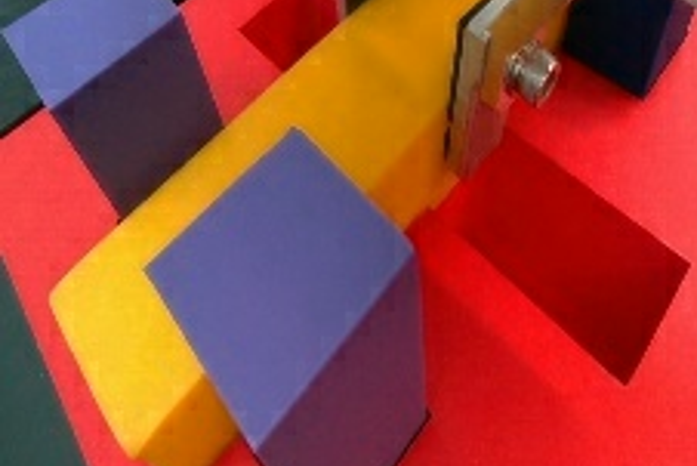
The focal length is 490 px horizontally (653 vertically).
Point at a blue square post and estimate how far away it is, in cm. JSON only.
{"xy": [291, 291], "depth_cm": 7.0}
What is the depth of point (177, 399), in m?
0.09
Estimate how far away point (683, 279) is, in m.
0.13
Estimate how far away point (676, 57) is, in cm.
16.1
